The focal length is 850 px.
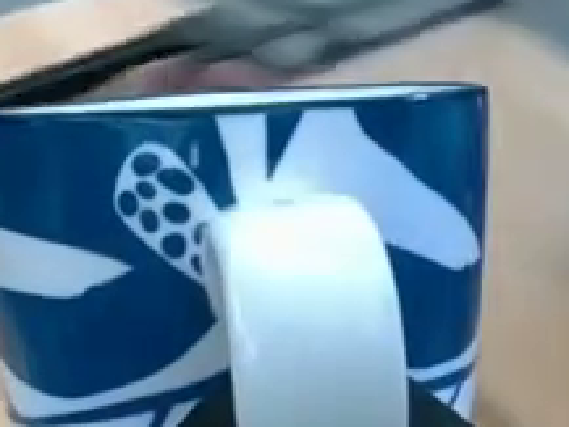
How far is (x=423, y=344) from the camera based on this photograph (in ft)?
0.388

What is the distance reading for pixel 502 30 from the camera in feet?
1.485

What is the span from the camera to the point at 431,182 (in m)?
0.113

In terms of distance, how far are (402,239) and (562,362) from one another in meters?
0.197

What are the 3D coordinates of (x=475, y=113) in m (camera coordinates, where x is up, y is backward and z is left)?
(0.013, -0.119, -0.025)

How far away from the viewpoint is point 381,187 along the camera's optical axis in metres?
0.109

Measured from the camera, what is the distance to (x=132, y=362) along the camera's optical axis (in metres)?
0.107

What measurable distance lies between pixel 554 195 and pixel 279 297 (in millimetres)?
289

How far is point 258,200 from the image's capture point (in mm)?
103

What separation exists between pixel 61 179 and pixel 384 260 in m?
0.040

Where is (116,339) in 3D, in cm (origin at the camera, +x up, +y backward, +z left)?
(-1.6, -10.7, 2.1)

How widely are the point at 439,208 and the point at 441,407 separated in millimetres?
29

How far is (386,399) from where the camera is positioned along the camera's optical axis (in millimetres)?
85

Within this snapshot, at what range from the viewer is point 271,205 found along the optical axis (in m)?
0.100

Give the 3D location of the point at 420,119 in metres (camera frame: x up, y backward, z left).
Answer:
(0.012, -0.111, -0.017)

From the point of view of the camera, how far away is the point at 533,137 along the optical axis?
0.383 metres
